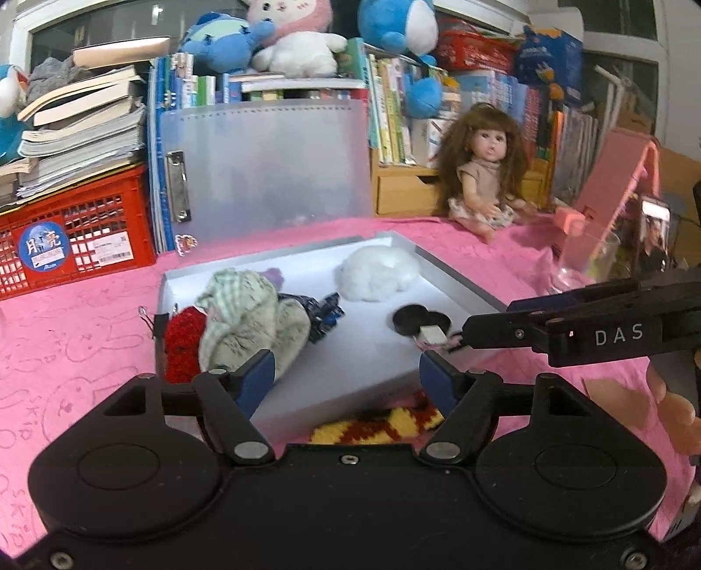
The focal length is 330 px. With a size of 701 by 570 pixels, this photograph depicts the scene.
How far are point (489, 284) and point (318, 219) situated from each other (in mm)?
279

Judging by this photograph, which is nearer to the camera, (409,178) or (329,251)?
(329,251)

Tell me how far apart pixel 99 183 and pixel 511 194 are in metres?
0.69

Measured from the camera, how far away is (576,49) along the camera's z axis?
0.54 meters

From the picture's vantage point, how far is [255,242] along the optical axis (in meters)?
0.46

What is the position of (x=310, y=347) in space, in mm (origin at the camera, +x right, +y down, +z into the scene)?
(-33, 62, 277)

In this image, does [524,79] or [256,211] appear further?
[524,79]

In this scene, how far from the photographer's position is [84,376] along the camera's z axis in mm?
219

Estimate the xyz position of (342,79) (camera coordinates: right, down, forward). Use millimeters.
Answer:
(-10, -323, 468)

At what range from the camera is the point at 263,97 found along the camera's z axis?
1.451ft

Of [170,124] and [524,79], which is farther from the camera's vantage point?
[524,79]

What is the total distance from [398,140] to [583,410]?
2.038 ft

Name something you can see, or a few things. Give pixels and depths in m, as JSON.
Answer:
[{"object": "white tray", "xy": [456, 281], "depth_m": 0.345}]

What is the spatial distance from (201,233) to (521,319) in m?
0.42

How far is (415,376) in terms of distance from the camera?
22.2cm

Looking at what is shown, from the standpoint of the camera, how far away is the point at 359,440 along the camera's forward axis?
0.624 ft

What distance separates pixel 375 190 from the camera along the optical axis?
1.863ft

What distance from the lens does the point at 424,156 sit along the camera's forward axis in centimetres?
59.0
